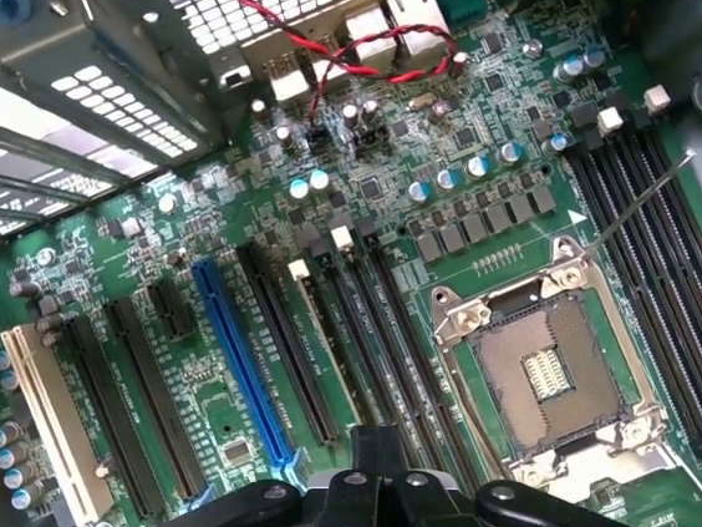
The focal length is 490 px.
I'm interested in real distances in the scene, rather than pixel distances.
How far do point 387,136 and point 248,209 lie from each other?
0.067 m

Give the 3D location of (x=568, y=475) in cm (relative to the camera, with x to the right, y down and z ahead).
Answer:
(9.0, 8.7, 20.4)

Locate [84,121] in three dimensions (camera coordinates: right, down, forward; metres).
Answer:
(-0.078, -0.041, 0.139)

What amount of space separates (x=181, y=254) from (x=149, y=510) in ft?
0.353

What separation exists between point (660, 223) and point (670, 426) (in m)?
0.086

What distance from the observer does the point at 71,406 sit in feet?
0.676

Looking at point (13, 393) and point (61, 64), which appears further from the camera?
point (13, 393)

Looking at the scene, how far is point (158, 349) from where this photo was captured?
0.693ft

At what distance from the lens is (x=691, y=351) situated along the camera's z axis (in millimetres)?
207

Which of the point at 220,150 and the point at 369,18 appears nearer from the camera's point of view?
the point at 369,18

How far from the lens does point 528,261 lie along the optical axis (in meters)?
0.211

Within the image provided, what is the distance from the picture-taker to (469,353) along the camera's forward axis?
21.0 cm

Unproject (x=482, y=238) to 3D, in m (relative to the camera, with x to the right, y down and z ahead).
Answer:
(0.056, -0.011, 0.211)

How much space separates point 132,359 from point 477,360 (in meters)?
0.146

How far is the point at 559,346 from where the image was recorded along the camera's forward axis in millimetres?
209

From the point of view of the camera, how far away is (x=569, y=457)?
8.11 inches

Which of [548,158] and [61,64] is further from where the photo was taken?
[548,158]

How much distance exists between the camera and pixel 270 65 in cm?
19.4

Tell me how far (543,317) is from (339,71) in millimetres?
133

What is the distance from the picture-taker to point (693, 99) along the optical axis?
0.636 ft

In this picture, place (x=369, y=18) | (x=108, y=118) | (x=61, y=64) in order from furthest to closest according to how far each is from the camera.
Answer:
(x=369, y=18) → (x=108, y=118) → (x=61, y=64)

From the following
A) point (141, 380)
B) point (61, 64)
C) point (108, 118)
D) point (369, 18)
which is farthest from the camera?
point (141, 380)

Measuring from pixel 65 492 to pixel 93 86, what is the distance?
16.4cm
